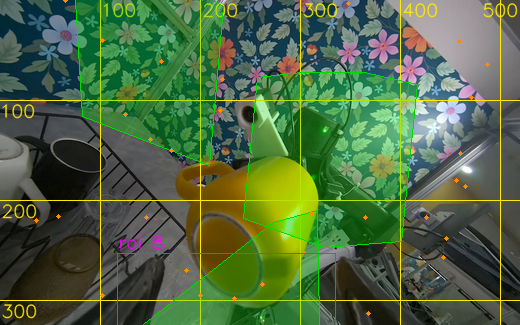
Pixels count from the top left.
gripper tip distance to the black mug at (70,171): 34.5 cm
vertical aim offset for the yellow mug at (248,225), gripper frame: Up 1.7 cm
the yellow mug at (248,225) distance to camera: 9.7 cm
